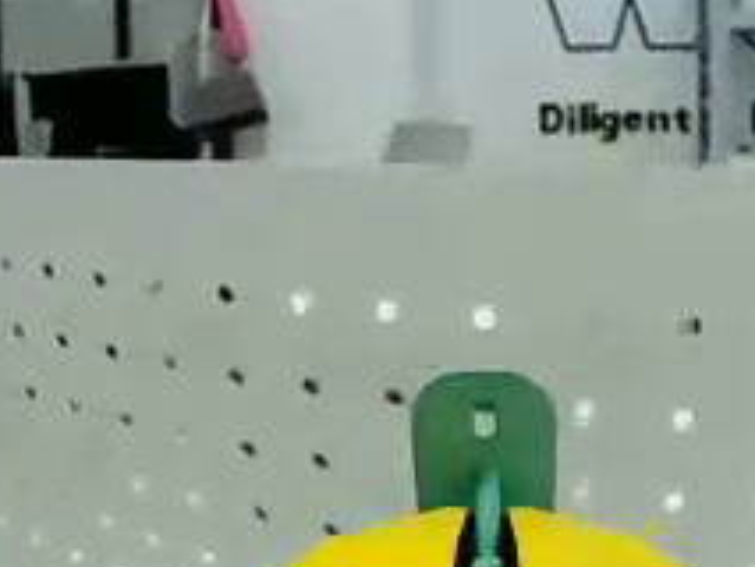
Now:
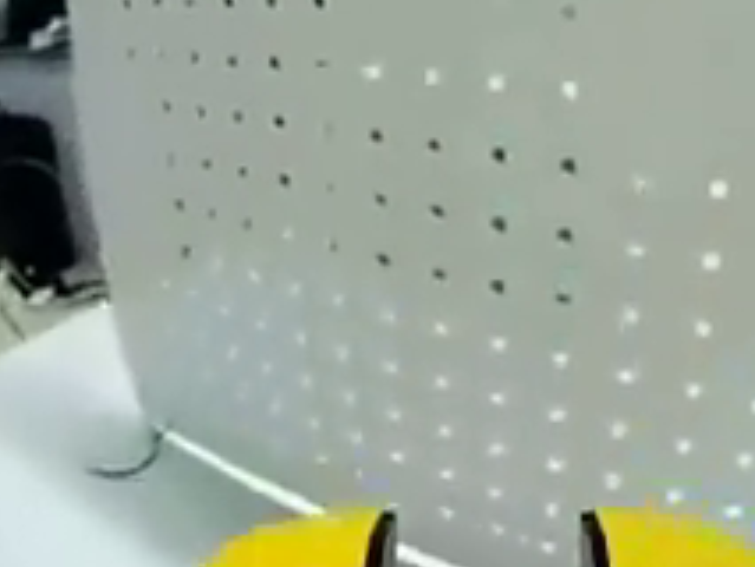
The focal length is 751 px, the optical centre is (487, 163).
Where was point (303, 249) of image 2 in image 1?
out of view
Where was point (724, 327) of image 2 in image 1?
out of view
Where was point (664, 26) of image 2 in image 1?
[700, 509]
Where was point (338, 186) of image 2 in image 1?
out of view
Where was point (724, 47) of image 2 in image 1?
out of view
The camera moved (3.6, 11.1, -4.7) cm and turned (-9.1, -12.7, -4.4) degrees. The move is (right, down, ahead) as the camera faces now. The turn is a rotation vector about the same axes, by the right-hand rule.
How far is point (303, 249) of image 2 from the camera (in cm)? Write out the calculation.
In image 1: out of view, so can't triangulate
Estimated depth ≈ 32.4 cm
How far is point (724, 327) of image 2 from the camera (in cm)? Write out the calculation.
In image 1: out of view, so can't triangulate
Estimated depth ≈ 24.0 cm
